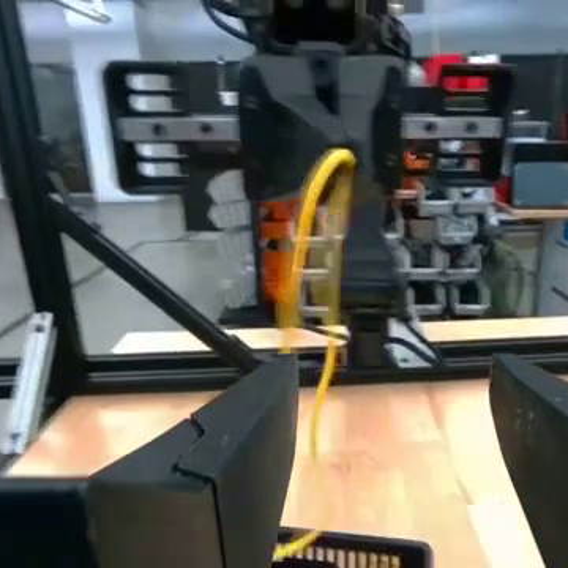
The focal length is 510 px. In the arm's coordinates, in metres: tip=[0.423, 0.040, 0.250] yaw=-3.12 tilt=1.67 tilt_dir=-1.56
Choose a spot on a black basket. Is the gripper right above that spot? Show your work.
Black basket: pixel (343, 543)
Spot straight below the gripper: below the image
Gap right in the image ≈ -0.016 m
Gap up in the image ≈ 0.172 m
Image right, in the arm's axes = (cos(yaw), sin(yaw)) = (cos(-3.12), sin(-3.12)) = (-1.000, -0.022)
Image up, in the arm's axes = (-sin(yaw), cos(yaw)) = (0.022, -1.000)
Move = gap right × image right + gap up × image up = -0.016 × (-1.000, -0.022) + 0.172 × (0.022, -1.000) = (0.020, -0.172) m
New position = tip + move = (0.423, 0.040) + (0.020, -0.172) = (0.443, -0.132) m
Distance to move = √(0.020² + (-0.172)²) = 0.173 m
Lined up (within 0.02 m)? 0.173 ≥ 0.02, so no
